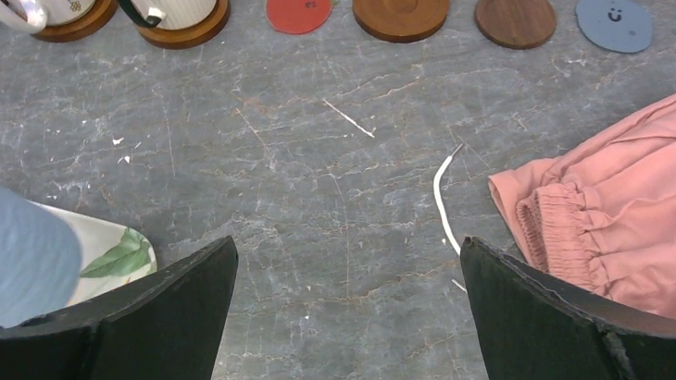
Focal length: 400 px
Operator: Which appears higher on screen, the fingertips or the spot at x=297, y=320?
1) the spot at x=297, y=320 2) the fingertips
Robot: 2) the fingertips
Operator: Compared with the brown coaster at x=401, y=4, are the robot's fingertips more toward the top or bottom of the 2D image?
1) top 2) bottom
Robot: 2) bottom
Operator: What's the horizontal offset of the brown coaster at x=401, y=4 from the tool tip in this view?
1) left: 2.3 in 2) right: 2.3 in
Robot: 2) right: 2.3 in
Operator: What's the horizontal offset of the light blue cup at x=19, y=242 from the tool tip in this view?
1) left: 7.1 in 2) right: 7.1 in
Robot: 1) left: 7.1 in
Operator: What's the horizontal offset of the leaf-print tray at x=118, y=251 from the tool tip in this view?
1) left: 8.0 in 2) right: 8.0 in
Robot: 1) left: 8.0 in
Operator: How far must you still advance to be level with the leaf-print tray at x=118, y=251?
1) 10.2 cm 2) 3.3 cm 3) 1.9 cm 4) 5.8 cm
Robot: 1) 10.2 cm
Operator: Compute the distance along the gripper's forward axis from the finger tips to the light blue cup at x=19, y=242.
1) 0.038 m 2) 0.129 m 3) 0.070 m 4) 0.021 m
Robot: 1) 0.038 m
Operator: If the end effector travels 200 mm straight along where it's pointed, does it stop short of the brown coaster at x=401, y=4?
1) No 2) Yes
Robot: 2) Yes
